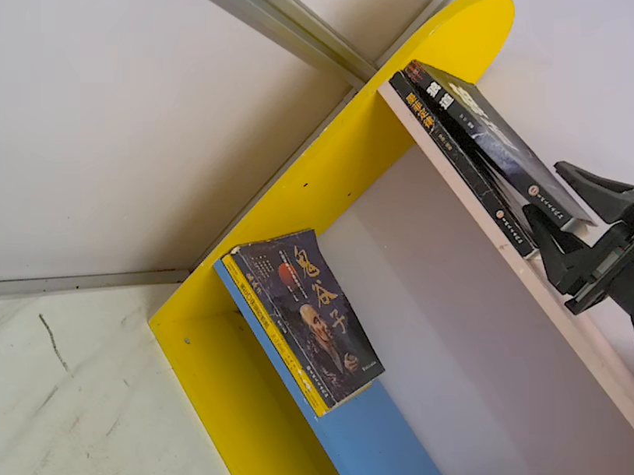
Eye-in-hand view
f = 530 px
1. Scrolling through this picture from its lower end, which of the black book at (468,166) or the dark book at (281,272) do you come across first?
the dark book
2. If the photo were mistakenly rotated 180 degrees and then flipped top-to-bottom, which side of centre would the black book at (468,166) be on, right or left?
left
